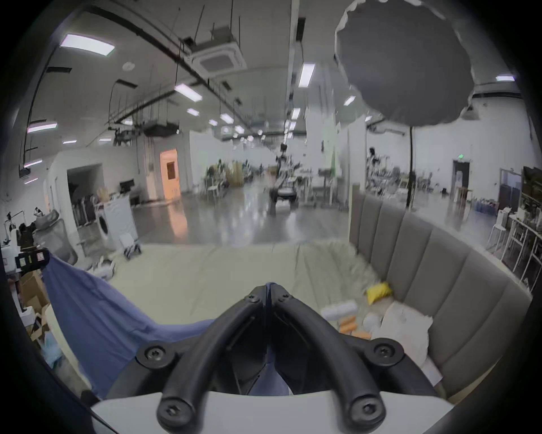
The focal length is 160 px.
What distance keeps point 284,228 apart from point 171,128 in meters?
6.824

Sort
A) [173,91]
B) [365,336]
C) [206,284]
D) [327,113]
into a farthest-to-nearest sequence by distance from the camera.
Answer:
[327,113] > [173,91] > [206,284] > [365,336]

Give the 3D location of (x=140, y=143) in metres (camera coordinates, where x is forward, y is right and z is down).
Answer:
(5.370, -6.119, -3.442)

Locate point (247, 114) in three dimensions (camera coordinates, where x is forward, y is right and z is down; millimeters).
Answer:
(7067, -1223, -5219)

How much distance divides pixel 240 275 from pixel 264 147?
732.0 cm

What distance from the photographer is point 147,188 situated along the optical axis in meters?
5.953

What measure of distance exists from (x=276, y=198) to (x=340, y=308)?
144.04 inches

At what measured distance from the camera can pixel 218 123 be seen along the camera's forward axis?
21.884ft

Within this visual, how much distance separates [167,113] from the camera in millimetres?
5253

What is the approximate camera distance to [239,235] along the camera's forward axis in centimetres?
256.6

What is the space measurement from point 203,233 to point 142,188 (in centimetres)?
593.3

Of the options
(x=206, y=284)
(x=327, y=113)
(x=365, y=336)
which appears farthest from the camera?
(x=327, y=113)

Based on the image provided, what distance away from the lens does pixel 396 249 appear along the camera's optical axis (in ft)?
1.707

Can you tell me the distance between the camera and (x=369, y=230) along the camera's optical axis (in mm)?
744

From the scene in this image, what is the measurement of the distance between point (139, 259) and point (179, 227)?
2348 mm

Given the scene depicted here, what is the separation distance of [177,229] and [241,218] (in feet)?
4.557

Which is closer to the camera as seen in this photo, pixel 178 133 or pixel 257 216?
pixel 257 216

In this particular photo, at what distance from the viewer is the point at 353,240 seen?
957 millimetres

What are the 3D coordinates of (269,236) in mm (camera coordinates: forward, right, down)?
(2436, -22, 294)

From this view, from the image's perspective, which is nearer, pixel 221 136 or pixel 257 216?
pixel 257 216

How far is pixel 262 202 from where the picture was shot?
4470 mm

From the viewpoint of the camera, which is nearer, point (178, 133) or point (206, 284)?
point (206, 284)

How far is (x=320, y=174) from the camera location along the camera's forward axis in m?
3.607
